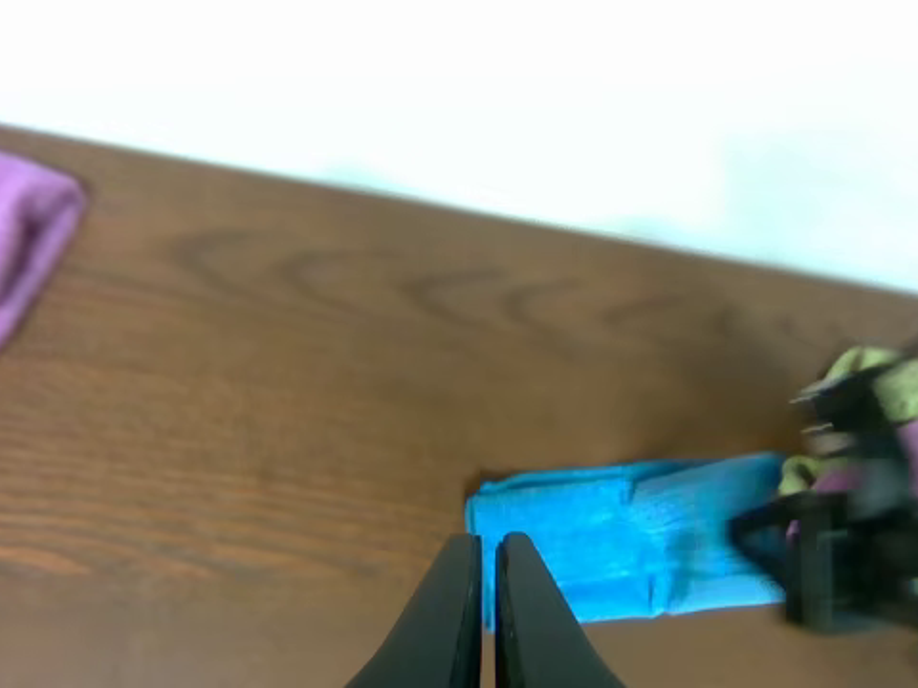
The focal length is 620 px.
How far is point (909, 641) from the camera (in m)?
0.57
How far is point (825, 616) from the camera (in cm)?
30.2
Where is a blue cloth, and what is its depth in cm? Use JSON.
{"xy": [622, 524], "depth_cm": 49.1}
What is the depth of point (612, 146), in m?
0.59
